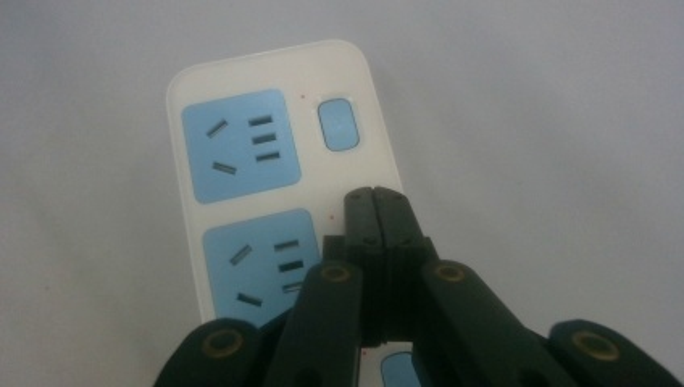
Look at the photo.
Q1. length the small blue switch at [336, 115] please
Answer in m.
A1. My estimate is 0.017m.

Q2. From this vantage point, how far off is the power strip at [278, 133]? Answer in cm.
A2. It's roughly 11.6cm from the lens.

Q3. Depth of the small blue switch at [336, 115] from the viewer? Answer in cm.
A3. Roughly 11.8cm.

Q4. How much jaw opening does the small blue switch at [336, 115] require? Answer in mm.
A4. Probably around 10mm.

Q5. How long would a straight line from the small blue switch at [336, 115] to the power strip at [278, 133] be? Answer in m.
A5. About 0.020m.

